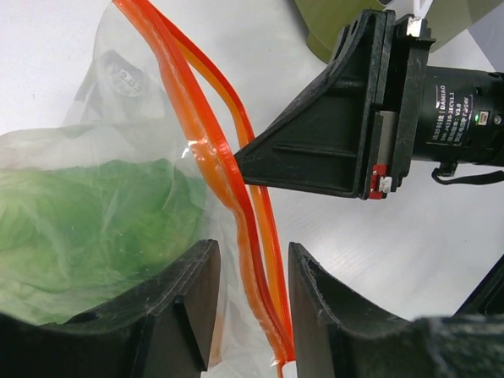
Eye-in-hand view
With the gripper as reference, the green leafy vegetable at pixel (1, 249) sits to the left.
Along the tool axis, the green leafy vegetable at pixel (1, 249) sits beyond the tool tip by 5.4 cm.
